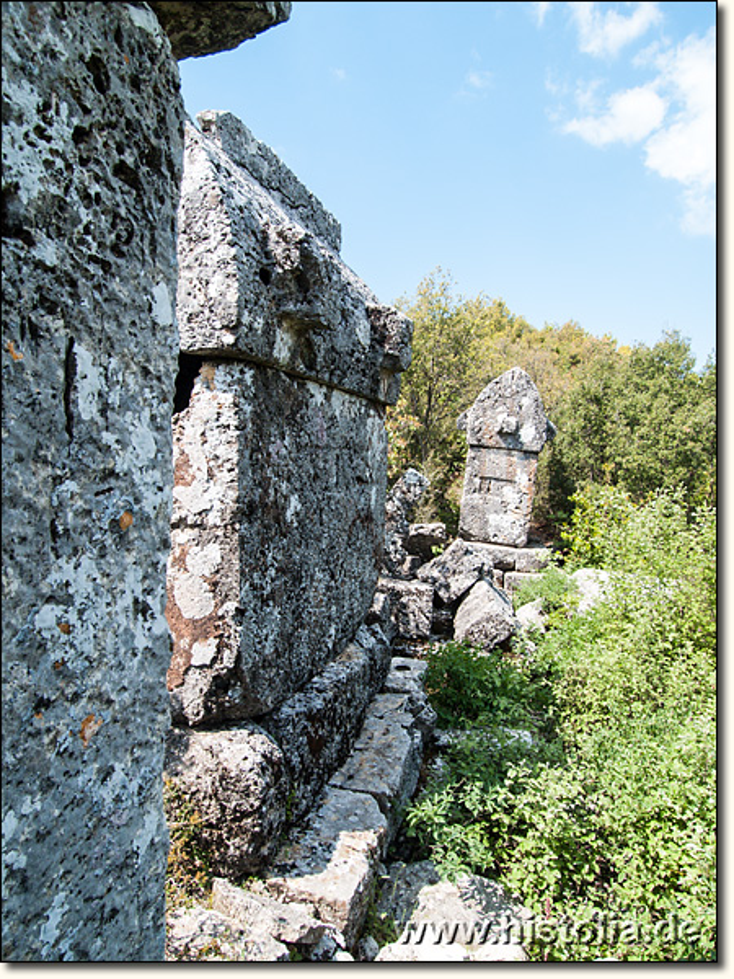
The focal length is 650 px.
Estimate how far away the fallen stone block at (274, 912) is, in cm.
182.7
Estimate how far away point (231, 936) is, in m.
1.71
